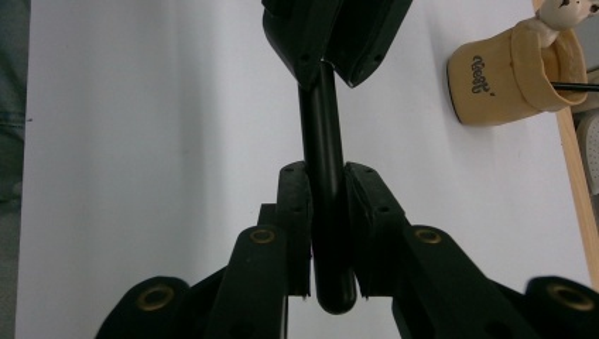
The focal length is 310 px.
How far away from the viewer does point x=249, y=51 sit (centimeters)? 20.6 cm
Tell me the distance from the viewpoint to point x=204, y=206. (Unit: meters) 0.177 m
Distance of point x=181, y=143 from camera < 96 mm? no
